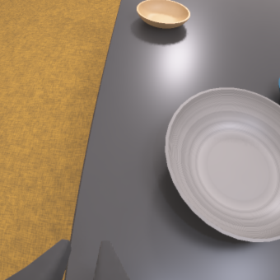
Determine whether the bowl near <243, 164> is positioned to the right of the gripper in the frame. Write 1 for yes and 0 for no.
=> 1
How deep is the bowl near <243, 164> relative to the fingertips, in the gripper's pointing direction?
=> about 0.164 m
